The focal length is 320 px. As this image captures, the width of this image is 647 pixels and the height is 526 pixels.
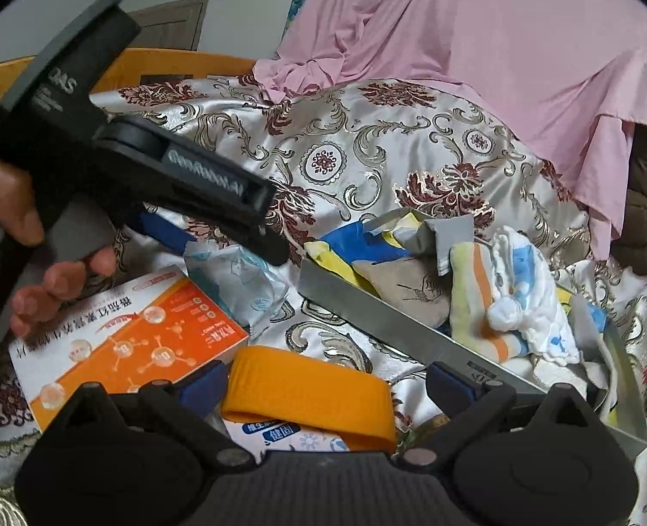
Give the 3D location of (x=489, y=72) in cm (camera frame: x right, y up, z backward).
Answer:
(47.5, 56.6, -71.6)

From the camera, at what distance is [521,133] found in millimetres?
732

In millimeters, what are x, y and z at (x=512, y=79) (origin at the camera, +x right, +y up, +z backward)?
(548, 553, -702)

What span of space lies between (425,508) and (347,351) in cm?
18.8

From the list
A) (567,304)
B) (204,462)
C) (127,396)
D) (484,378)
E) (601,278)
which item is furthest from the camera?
(601,278)

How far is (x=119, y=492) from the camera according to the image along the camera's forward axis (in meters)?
0.04

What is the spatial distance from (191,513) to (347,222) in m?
0.41

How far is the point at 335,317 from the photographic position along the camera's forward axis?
262 mm

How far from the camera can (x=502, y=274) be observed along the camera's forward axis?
26.1cm

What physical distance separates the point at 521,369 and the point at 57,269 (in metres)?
0.32

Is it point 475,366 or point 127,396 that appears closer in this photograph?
point 127,396

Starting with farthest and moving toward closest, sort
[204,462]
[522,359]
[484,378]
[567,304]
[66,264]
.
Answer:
[567,304] → [522,359] → [484,378] → [66,264] → [204,462]

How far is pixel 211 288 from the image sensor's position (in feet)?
0.66

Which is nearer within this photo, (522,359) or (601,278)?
(522,359)

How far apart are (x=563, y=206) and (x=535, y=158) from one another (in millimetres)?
105

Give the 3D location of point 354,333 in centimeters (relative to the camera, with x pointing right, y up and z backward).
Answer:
(2.5, -5.6, -24.9)

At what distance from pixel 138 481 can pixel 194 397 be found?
0.06 meters

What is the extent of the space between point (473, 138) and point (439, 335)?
45.9 centimetres

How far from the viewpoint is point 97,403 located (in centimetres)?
6.2

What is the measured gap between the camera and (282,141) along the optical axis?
0.50 m

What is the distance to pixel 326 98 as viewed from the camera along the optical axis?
0.56 meters

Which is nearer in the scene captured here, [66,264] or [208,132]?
[66,264]

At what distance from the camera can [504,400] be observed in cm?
7.2
